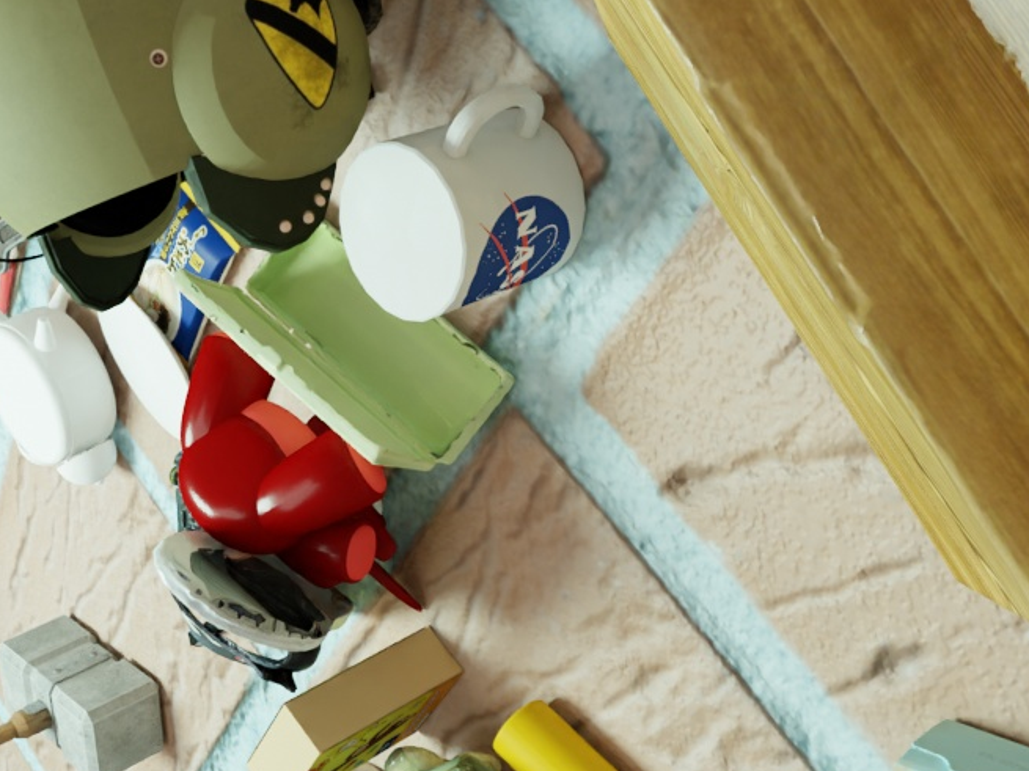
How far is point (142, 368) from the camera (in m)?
1.085
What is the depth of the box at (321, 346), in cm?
84.1
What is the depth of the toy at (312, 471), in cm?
91.3
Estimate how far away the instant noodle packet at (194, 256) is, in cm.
103.0
